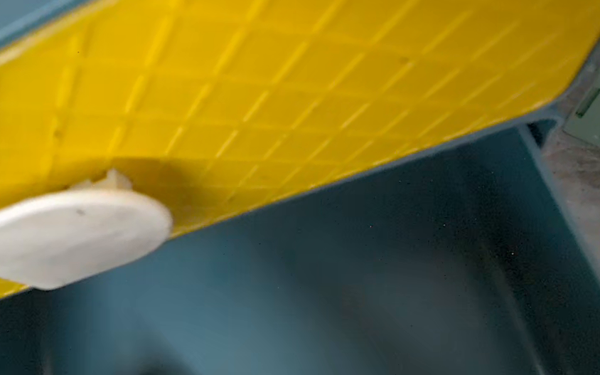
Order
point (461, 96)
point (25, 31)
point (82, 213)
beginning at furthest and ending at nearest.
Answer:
point (461, 96), point (82, 213), point (25, 31)

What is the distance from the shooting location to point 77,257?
3.27 inches

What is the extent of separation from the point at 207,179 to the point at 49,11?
0.158ft

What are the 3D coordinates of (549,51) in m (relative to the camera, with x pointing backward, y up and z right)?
(-0.088, 0.020, 0.038)

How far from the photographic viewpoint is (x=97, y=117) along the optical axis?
0.210ft

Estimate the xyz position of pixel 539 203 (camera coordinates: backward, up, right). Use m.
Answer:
(-0.125, -0.003, 0.052)

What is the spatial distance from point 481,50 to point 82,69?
0.060 m

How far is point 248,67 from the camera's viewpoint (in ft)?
0.217

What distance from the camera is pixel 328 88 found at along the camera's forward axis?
77 mm

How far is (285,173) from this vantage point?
0.099 m

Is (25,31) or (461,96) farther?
(461,96)

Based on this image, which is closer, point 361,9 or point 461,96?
point 361,9

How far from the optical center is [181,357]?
0.178 meters

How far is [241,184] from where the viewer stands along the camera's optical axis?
0.098 m

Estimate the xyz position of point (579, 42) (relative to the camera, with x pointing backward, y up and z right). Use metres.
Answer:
(-0.088, 0.021, 0.042)

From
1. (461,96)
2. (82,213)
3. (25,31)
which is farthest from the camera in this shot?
(461,96)

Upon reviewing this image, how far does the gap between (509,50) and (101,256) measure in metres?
0.077

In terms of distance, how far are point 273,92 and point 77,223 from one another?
3.7 cm

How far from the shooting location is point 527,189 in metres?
0.130

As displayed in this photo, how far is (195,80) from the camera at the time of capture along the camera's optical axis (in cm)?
6.5

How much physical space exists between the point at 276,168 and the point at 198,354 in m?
0.108

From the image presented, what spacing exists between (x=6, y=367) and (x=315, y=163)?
14.8 cm
